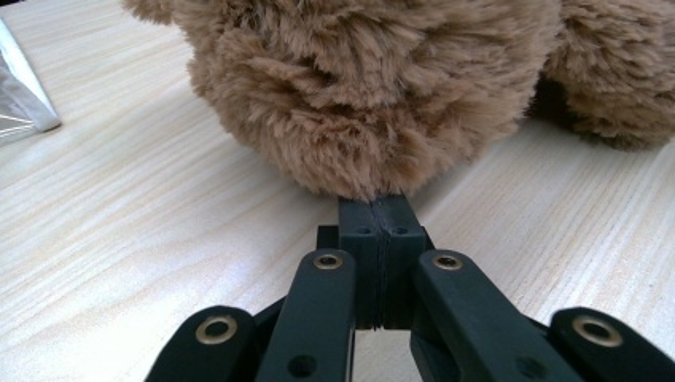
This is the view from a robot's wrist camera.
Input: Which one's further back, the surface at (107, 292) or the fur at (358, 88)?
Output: The surface at (107, 292)
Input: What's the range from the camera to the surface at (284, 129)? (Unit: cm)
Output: 9.4 centimeters
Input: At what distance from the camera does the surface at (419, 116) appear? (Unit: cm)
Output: 9.3 centimeters
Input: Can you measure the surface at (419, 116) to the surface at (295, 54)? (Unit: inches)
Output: 1.4 inches
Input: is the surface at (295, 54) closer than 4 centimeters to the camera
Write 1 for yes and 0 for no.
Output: 0
